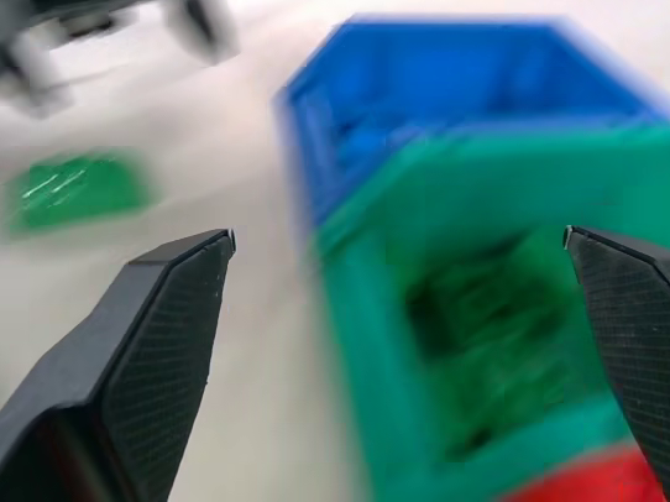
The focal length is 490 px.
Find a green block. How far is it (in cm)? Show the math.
Position in the image: (82, 187)
Edges: (68, 160), (80, 221)
Size in pixels = sqrt((80 - 68)**2 + (221 - 160)**2) = 62 px
Physical size ~ 3.1 cm
Distance from the camera = focal length * physical size / size in pixels = 490 * 3.1 / 62 = 24.5 cm
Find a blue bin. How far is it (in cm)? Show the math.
Position in the image: (390, 82)
Edges: (295, 134), (592, 45)
Size in pixels = sqrt((592 - 295)**2 + (134 - 45)**2) = 310 px
Physical size ~ 18.4 cm
Distance from the camera = focal length * physical size / size in pixels = 490 * 18.4 / 310 = 29.1 cm
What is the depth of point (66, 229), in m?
0.252
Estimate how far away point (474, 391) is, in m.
0.183
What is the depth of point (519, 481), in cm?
11.4
